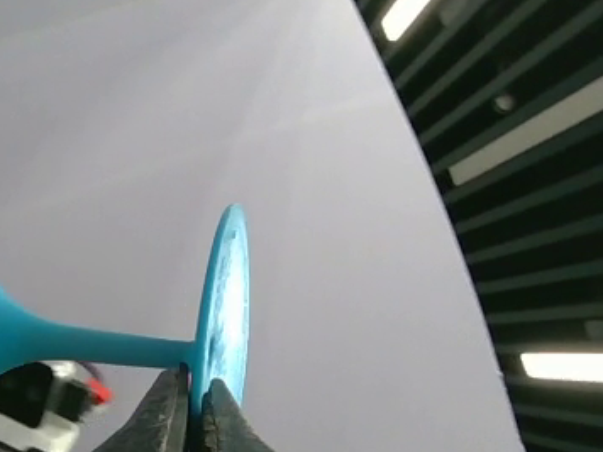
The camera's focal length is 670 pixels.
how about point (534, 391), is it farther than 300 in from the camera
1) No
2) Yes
1
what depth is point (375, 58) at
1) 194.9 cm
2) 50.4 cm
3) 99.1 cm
3
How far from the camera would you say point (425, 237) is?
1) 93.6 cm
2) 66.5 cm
1
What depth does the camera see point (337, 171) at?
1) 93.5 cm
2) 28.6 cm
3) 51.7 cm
1
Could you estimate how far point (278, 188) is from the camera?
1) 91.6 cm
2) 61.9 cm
1
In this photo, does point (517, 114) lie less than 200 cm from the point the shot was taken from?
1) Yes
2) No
2
